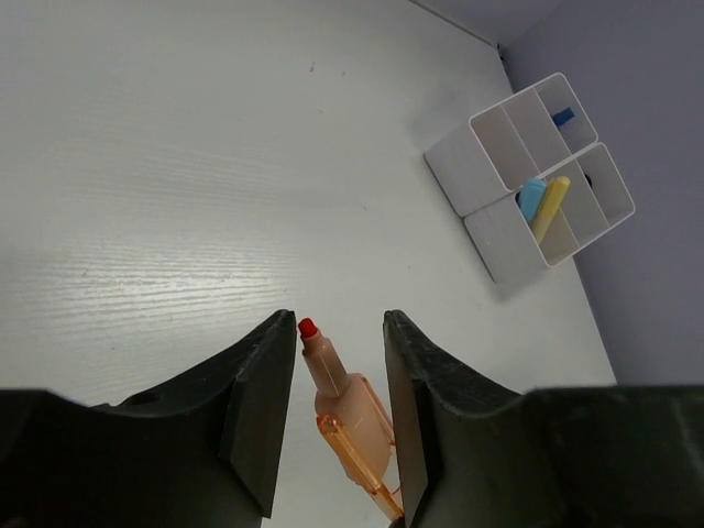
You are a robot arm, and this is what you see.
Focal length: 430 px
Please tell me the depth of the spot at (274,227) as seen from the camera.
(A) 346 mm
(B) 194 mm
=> A
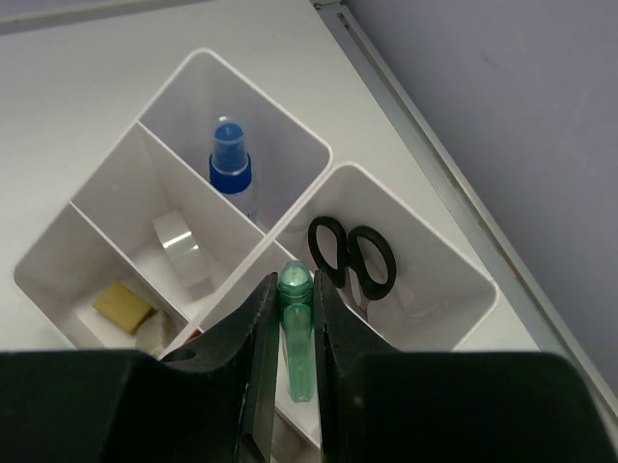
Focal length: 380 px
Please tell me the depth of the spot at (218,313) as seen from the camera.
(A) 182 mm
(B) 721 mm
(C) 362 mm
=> A
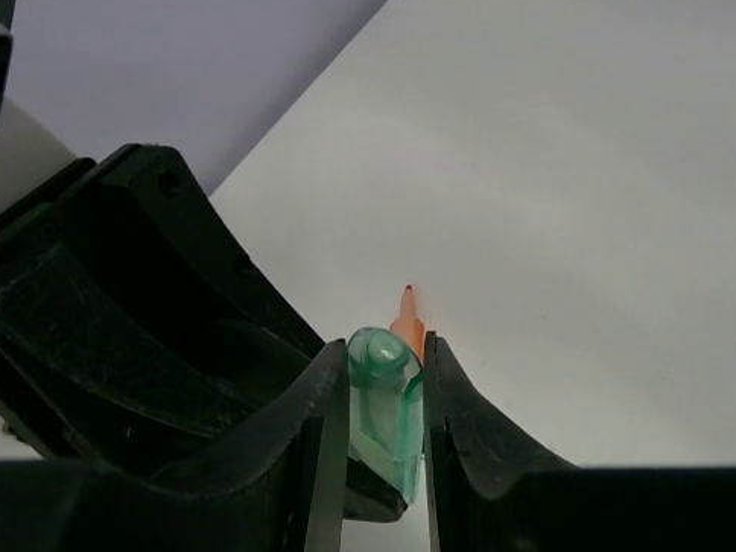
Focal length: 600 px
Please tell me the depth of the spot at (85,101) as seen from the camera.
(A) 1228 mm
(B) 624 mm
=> B
